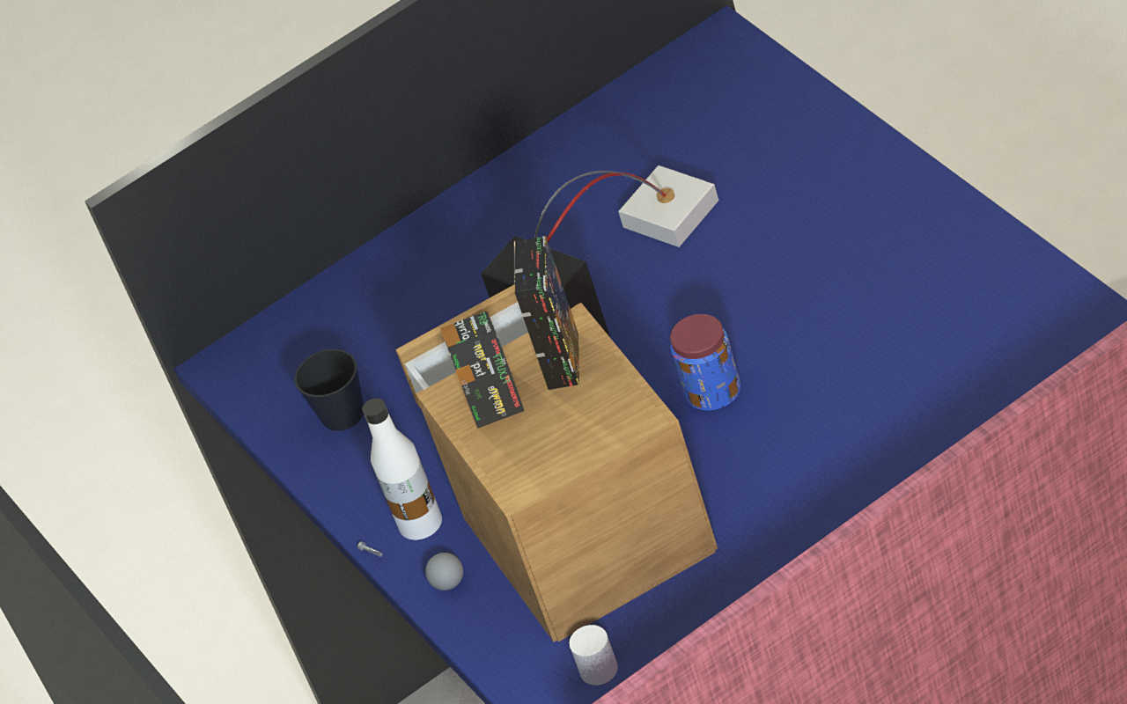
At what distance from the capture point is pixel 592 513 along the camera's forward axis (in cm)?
418.9

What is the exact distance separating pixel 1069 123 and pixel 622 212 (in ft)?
4.938

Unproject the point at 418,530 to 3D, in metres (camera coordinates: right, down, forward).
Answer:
(-0.190, 0.234, 4.461)

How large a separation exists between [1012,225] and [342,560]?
4.012 ft

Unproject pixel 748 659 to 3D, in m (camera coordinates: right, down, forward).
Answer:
(0.215, 0.358, 3.946)

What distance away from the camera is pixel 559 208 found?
4.847 metres

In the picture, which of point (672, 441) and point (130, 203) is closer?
point (672, 441)

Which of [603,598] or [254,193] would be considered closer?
[603,598]

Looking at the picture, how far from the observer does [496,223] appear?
485.6 centimetres

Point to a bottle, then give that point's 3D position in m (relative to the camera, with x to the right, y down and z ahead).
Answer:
(401, 475), at (-0.210, 0.160, 4.385)

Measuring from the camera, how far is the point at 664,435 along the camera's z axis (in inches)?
164.09

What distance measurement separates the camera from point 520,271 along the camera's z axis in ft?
13.618

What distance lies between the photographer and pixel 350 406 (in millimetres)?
4613

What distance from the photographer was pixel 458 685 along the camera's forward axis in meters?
5.455

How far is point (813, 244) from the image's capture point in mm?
4680

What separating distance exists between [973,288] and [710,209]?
422 mm

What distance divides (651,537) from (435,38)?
2.908ft

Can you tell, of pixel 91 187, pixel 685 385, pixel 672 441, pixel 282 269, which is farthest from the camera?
pixel 91 187
